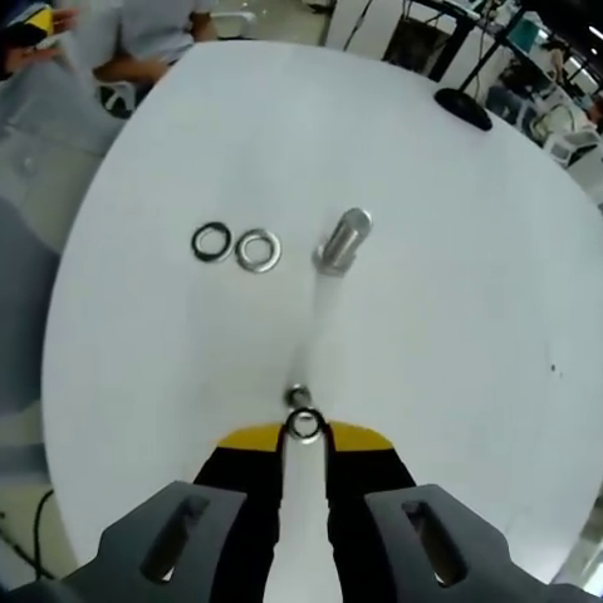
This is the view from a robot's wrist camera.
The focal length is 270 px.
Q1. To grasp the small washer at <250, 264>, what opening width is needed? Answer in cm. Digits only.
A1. 3.4

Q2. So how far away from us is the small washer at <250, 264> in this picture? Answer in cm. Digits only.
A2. 20.0

